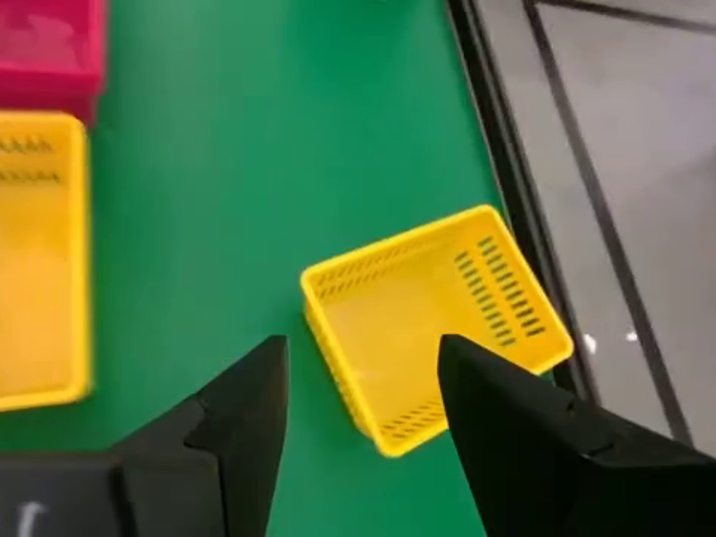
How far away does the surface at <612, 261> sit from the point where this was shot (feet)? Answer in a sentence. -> The picture puts the surface at <612, 261> at a depth of 4.9 ft.
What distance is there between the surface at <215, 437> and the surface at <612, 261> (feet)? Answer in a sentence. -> The distance from the surface at <215, 437> to the surface at <612, 261> is 5.3 ft.
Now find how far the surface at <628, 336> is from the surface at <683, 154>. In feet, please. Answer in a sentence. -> The distance from the surface at <683, 154> to the surface at <628, 336> is 2.6 ft.
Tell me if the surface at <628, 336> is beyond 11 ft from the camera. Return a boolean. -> false
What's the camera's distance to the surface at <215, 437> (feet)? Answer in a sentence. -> The estimated depth of the surface at <215, 437> from the camera is 0.2 ft.
